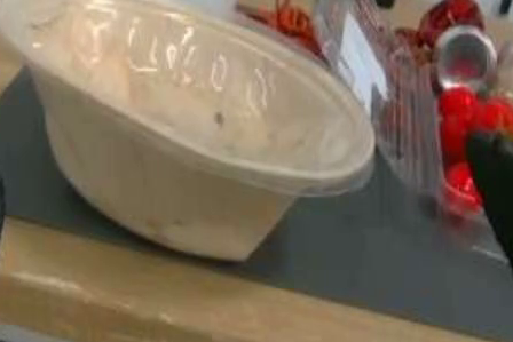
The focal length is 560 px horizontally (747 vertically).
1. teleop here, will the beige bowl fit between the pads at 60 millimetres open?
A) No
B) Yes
A)
